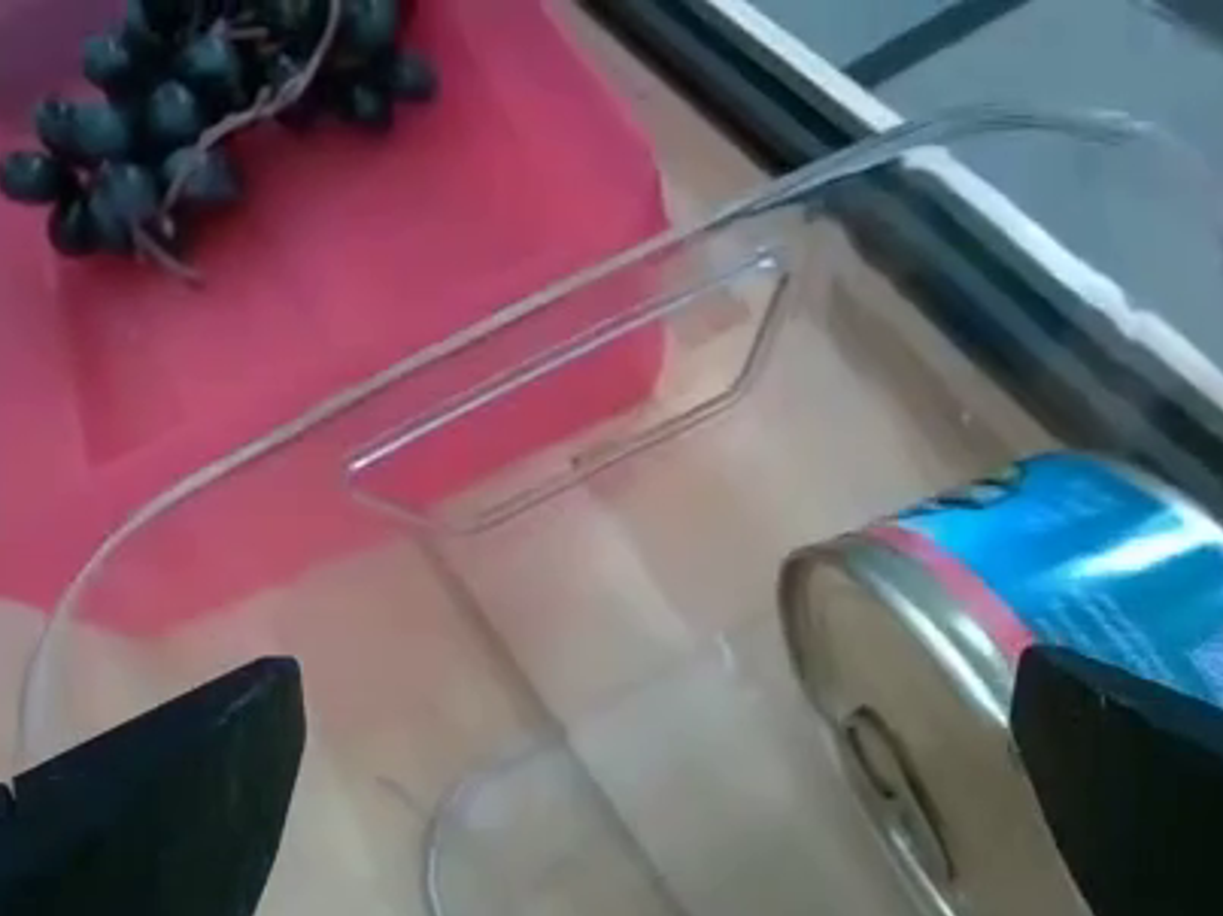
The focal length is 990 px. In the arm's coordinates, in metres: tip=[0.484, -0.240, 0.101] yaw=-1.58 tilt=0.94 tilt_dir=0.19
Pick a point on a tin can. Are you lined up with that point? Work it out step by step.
Tin can: at (1063, 556)
Spot straight below the gripper: (782, 897)
Error right in the image ~ 0.048 m
Error up in the image ~ 0.024 m
Image right, in the arm's axes = (cos(yaw), sin(yaw)) = (cos(-1.58), sin(-1.58)) = (-0.009, -1.000)
Image up, in the arm's axes = (-sin(yaw), cos(yaw)) = (1.000, -0.009)
Move = error right * image right + error up * image up = 0.048 * (-0.009, -1.000) + 0.024 * (1.000, -0.009) = (0.024, -0.048) m
Goal = tip + move = (0.484, -0.240) + (0.024, -0.048) = (0.508, -0.288) m
Length of the move = sqrt(0.024**2 + (-0.048)**2) = 0.054 m
Lined up (within 0.02 m)? 0.054 >= 0.02, so no
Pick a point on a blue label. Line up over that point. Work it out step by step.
Blue label: at (1118, 577)
Spot straight below the gripper: (782, 897)
Error right in the image ~ 0.053 m
Error up in the image ~ 0.019 m
Image right, in the arm's axes = (cos(yaw), sin(yaw)) = (cos(-1.58), sin(-1.58)) = (-0.009, -1.000)
Image up, in the arm's axes = (-sin(yaw), cos(yaw)) = (1.000, -0.009)
Move = error right * image right + error up * image up = 0.053 * (-0.009, -1.000) + 0.019 * (1.000, -0.009) = (0.019, -0.053) m
Goal = tip + move = (0.484, -0.240) + (0.019, -0.053) = (0.503, -0.293) m
Length of the move = sqrt(0.019**2 + (-0.053)**2) = 0.056 m
Lined up before moving (within 0.02 m)? 0.056 >= 0.02, so no
